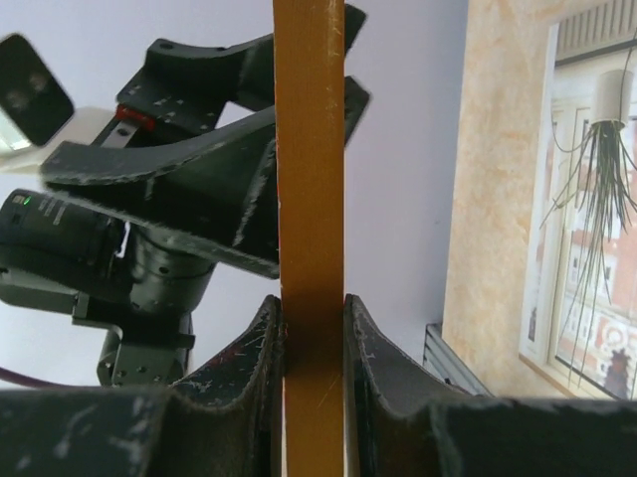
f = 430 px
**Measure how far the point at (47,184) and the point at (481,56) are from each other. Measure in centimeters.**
Approximately 62.1 centimeters

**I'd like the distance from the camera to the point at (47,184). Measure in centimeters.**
Approximately 15.9 centimeters

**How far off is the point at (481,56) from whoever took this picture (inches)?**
Approximately 24.4 inches

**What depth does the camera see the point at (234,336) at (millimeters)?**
Approximately 802 millimeters

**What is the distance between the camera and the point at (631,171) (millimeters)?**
Approximately 375 millimeters

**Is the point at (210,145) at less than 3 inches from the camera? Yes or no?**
No

